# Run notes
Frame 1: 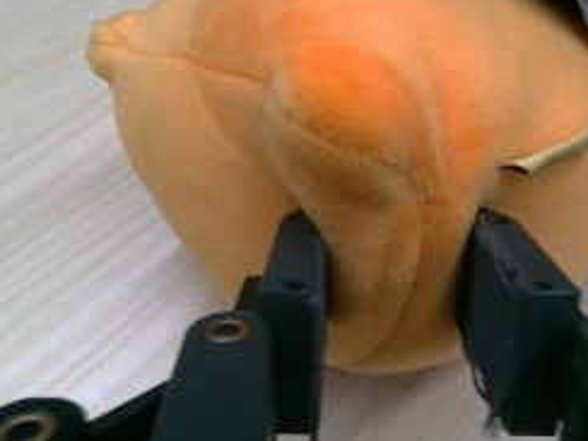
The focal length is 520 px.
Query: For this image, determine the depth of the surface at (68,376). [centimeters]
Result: Estimated at 16 centimeters.
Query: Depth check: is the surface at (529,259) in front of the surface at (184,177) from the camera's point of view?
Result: Yep.
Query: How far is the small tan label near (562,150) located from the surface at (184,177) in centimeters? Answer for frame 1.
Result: I'd say 7 centimeters.
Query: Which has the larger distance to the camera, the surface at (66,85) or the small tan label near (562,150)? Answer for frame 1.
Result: The surface at (66,85) is the farther one.
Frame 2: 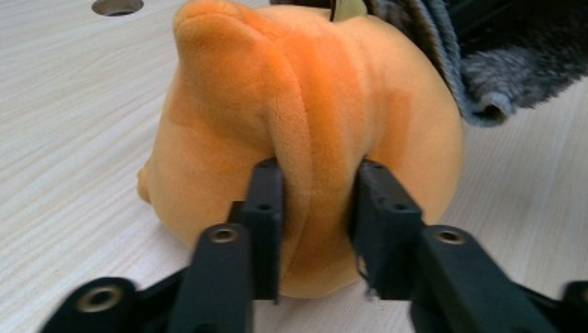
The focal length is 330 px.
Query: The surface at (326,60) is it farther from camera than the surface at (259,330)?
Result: Nope.
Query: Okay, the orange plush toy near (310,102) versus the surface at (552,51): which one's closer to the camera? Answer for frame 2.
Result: It's the orange plush toy near (310,102).
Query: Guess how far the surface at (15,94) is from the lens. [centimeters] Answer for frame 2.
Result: The depth is 24 centimeters.
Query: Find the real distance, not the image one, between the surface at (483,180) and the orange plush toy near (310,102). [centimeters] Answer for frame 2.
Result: My estimate is 18 centimeters.
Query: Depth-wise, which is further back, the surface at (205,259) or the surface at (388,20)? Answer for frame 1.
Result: I'd go with the surface at (205,259).
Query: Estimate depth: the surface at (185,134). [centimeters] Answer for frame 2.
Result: Approximately 11 centimeters.
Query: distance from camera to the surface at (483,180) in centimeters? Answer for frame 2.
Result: 22 centimeters from the camera.
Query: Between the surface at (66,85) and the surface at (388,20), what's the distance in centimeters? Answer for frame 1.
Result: Straight line: 19 centimeters.
